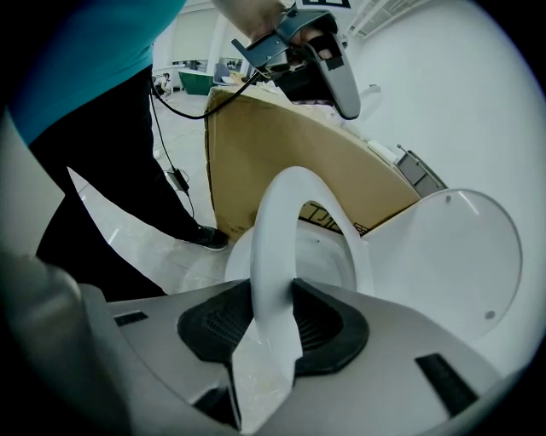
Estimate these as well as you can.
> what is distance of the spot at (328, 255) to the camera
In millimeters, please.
Roughly 425 mm.
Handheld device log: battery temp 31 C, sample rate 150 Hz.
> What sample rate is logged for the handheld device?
150 Hz
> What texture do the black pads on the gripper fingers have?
ridged
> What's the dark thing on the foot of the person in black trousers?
a shoe
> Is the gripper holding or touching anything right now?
Yes, it has a curved white ring, which looks like a toilet seat, between its black pads.
